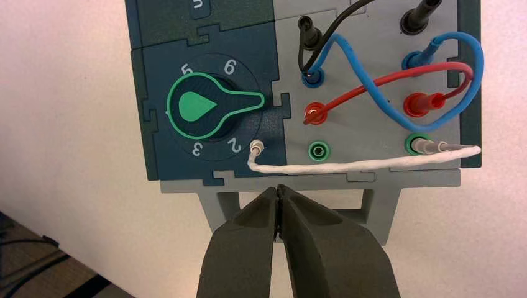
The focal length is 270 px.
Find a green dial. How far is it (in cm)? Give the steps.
Pixel: (202, 109)
Edge pixels: (202, 139), (221, 84)
Size in pixels = √((221 - 202)² + (139 - 84)²) = 58 px
Actual size ≈ 3.7 cm
Depth = focal length · actual size / size in pixels = 270 · 3.7 / 58 = 17.2 cm
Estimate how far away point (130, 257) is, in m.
0.336
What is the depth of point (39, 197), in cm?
36.6
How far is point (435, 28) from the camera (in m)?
0.148
